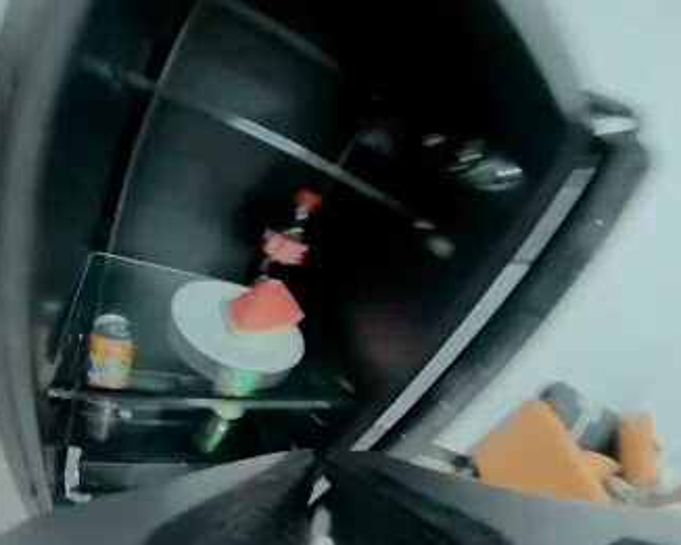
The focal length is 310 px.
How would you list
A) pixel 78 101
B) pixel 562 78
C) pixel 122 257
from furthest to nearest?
1. pixel 122 257
2. pixel 562 78
3. pixel 78 101

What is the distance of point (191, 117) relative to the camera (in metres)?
0.356

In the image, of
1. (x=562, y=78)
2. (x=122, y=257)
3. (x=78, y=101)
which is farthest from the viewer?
(x=122, y=257)

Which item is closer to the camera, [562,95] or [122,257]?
[562,95]

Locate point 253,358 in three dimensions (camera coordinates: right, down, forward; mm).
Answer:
(-88, 86, 303)

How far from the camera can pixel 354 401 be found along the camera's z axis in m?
0.357

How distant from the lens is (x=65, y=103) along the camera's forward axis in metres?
0.103

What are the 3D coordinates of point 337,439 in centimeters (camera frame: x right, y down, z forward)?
(-0.2, 21.1, 36.4)

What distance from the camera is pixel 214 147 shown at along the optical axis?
0.387 m

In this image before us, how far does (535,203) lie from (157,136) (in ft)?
1.389

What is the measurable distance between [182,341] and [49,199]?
18.3 cm

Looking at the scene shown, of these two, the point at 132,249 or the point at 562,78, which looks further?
the point at 132,249

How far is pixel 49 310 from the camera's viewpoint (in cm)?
16.6

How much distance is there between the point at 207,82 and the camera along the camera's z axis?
13.53 inches

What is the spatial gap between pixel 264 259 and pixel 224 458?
1.290 ft

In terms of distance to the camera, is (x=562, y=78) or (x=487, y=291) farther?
(x=487, y=291)

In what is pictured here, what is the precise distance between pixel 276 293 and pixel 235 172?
0.195 m

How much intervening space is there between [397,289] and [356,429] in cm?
17.5

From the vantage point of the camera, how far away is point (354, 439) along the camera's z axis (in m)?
0.349

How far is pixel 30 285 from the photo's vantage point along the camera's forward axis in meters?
0.122

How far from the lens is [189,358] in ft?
0.900

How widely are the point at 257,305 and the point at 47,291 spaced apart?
0.201 metres

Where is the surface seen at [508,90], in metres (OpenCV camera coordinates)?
(0.143, -0.156, 0.236)
